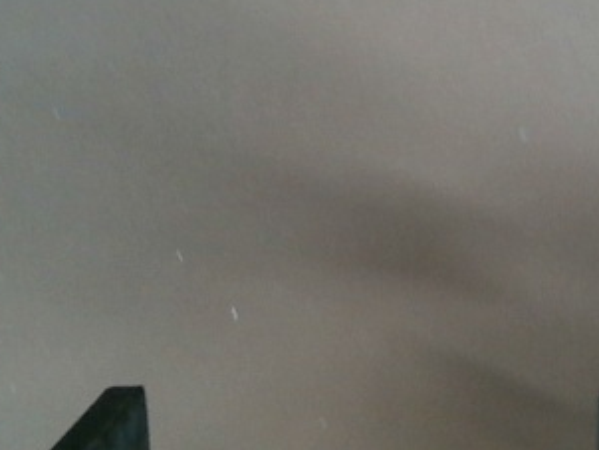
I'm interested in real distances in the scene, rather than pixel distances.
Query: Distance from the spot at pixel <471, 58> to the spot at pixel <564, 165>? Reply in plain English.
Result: The spot at pixel <471, 58> lies at a distance from the spot at pixel <564, 165> of about 43 mm.
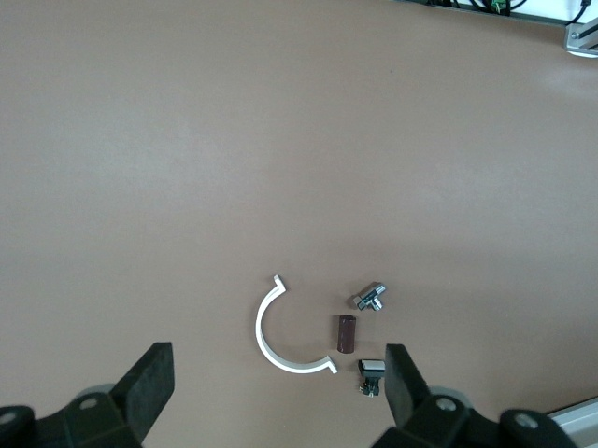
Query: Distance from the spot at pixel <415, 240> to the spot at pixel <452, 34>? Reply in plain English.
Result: The spot at pixel <415, 240> lies at a distance from the spot at pixel <452, 34> of about 363 mm.
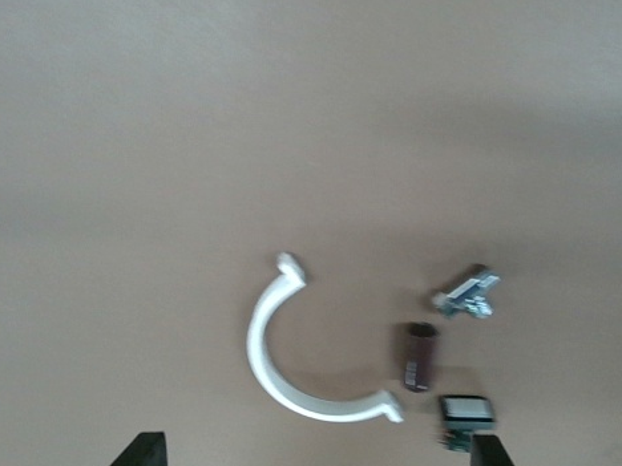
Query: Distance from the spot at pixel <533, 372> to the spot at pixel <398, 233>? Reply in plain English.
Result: The spot at pixel <533, 372> lies at a distance from the spot at pixel <398, 233> of about 204 mm.
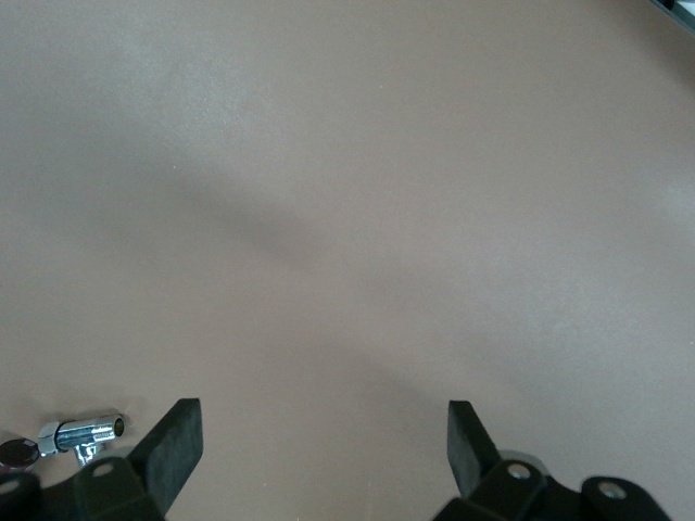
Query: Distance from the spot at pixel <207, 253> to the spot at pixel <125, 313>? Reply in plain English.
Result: The spot at pixel <207, 253> lies at a distance from the spot at pixel <125, 313> of about 83 mm.
